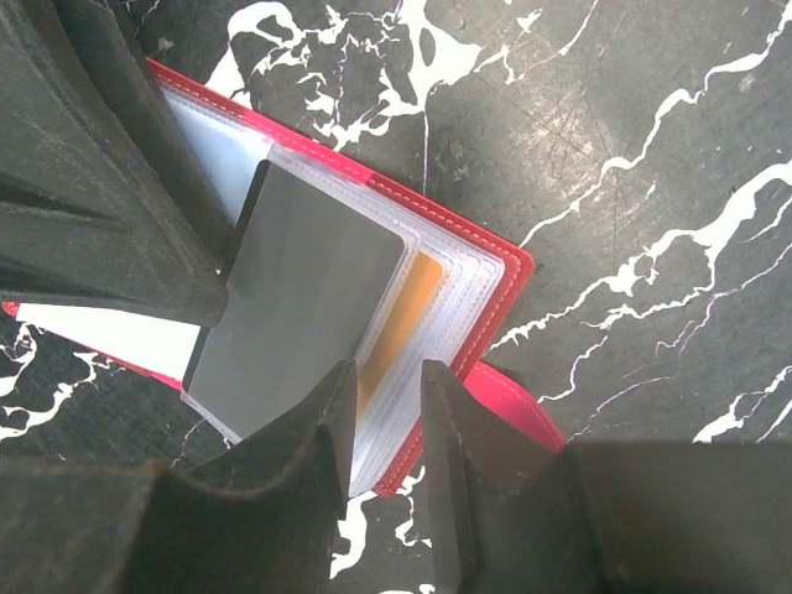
Prompt: Do I correct left or right to get aligned with the grey card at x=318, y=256?
Response: left

Prompt: Ignoring left-right and up-down, how far ahead of the fingers along the approach axis is the grey card in centimeters?
Response: about 2.8 centimetres

